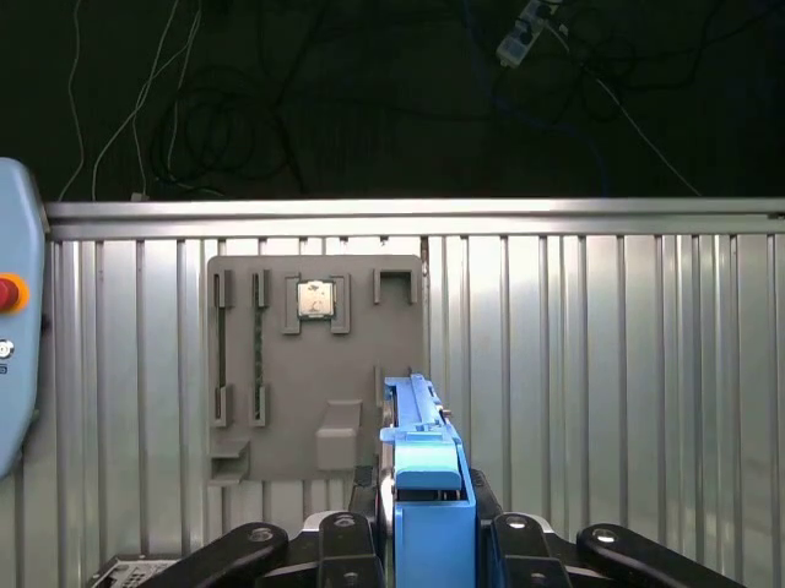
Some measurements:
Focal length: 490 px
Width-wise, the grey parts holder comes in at 20 cm.
